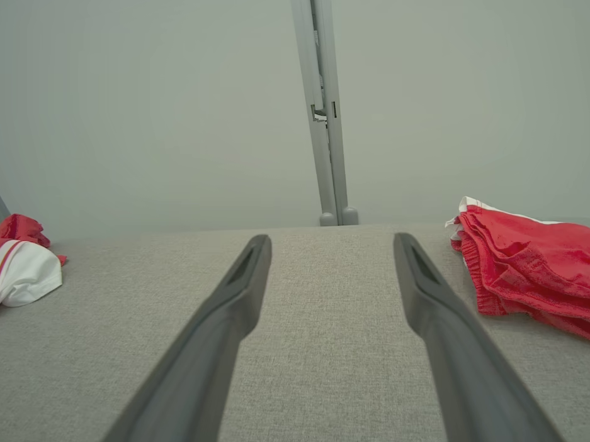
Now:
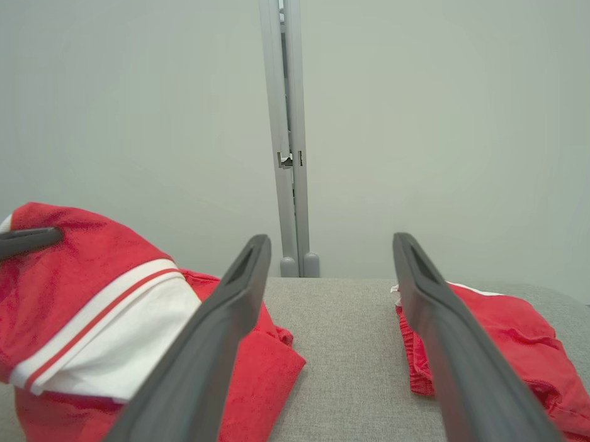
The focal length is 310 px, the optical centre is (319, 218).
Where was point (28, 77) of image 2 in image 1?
[62, 51]
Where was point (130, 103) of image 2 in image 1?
[161, 68]
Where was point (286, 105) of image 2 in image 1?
[316, 53]
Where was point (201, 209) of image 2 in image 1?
[240, 170]
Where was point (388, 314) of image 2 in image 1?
[443, 249]
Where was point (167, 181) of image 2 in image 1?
[204, 144]
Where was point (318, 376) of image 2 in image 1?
[382, 304]
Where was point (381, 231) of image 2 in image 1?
[420, 179]
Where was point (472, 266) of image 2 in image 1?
[518, 210]
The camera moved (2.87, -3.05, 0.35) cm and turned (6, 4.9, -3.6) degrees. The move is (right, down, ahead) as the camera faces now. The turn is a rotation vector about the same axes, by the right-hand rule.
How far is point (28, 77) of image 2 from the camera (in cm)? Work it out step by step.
In image 1: (62, 51)
Lens distortion: too large to triangulate
Depth by eye: about 64.7 cm
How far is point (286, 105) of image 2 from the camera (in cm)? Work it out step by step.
In image 1: (316, 53)
Lens distortion: small
With the camera's turn undone = (316, 53) rotated by (-6, -4.9, 3.6) degrees = (299, 91)
Parallax in y = 91 - 105 = -14 px
Pixels from centre = 91 - 218 = -127 px
Depth = (focal length * move down - pixels from centre * move ahead) / parallax = (310 * (-3.05) - (-127) * 0.35) / (-14) = (-945.5 - (-44.45)) / (-14) = -901.05 / (-14) = 64.4 cm
